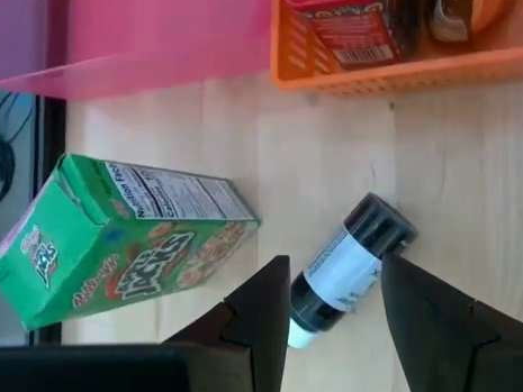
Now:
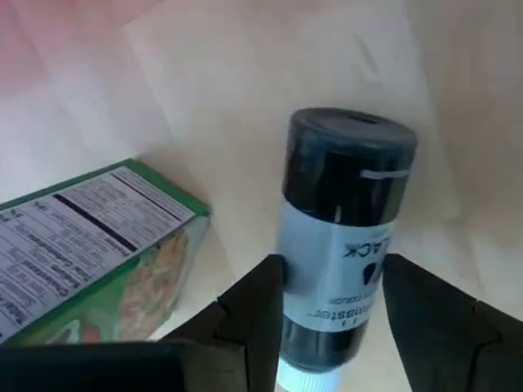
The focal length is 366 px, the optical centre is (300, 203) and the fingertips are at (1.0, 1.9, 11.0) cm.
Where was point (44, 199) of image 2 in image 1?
[192, 177]
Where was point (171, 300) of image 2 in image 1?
[212, 268]
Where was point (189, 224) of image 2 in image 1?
[249, 222]
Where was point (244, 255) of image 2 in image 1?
[268, 256]
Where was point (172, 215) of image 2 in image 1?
[243, 213]
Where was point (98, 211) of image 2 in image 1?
[212, 194]
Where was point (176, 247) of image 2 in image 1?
[237, 232]
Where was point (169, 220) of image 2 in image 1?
[241, 214]
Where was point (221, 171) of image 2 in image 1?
[275, 203]
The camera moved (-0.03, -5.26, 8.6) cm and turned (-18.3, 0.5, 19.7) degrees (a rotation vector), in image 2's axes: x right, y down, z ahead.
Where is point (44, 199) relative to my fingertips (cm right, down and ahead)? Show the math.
Match in image 1: (192, 177)
Lens distortion: small
Without the rotation = (192, 177) rotated by (18.3, -0.5, -19.7) degrees = (159, 97)
Parallax in x = 159 - 44 = 115 px
Pixels from centre = 159 - 300 = -141 px
Depth = (focal length × move right - pixels from centre × move ahead) / parallax = (366 × (-0.03) - (-141) × 8.6) / 115 = (-10.98 - (-1212.6)) / 115 = 1201.62 / 115 = 10.4 cm
Right of the camera = (x - centre x) × depth / focal length = (44 - 300) × 10.4 / 366 = -7.3 cm
Down from the camera = (y - centre y) × depth / focal length = (199 - 203) × 10.4 / 366 = -0.1 cm
Offset = (right, down, depth) - fingertips = (-7.3, -0.1, 10.4) - (1.0, 1.9, 11.0) = (-8.3, -2.0, -0.6) cm
Would closing now pinch that exact spot? no
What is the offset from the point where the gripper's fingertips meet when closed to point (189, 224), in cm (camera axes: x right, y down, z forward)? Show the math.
Match in image 1: (249, 222)
Lens distortion: small
Without the rotation = (249, 222) rotated by (18.3, -0.5, -19.7) degrees = (234, 123)
Parallax in y = 123 - 224 = -101 px
Pixels from centre = 123 - 203 = -80 px
Depth = (focal length × move down - pixels from centre × move ahead) / parallax = (366 × (-5.26) - (-80) × 8.6) / (-101) = (-1925.16 - (-688)) / (-101) = -1237.16 / (-101) = 12.2 cm
Right of the camera = (x - centre x) × depth / focal length = (189 - 300) × 12.2 / 366 = -3.7 cm
Down from the camera = (y - centre y) × depth / focal length = (224 - 203) × 12.2 / 366 = 0.7 cm
Offset = (right, down, depth) - fingertips = (-3.7, 0.7, 12.2) - (1.0, 1.9, 11.0) = (-4.7, -1.2, 1.2) cm
Would closing now pinch that exact spot? no
